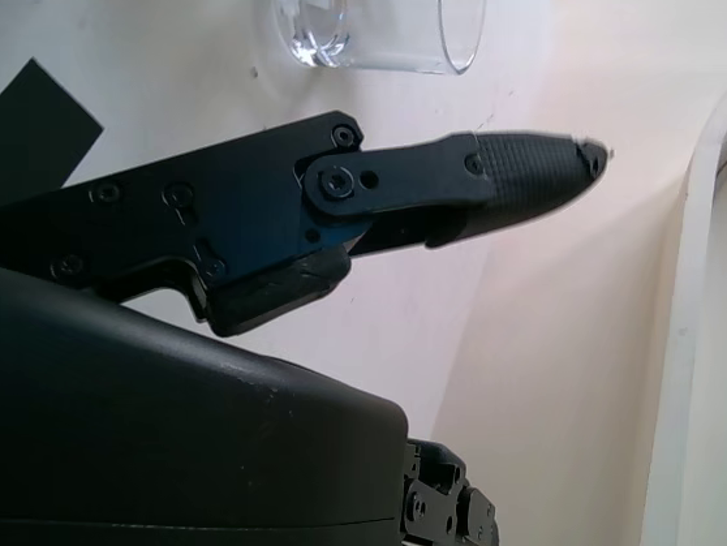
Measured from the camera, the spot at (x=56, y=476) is five centimetres away.
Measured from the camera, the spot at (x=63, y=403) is five centimetres away.
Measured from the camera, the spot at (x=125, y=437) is five centimetres away.
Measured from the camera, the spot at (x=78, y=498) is five centimetres away.
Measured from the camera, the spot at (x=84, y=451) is five centimetres away.
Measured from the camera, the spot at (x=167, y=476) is six centimetres away.
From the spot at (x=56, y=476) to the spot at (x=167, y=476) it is one centimetre.
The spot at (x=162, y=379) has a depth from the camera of six centimetres.
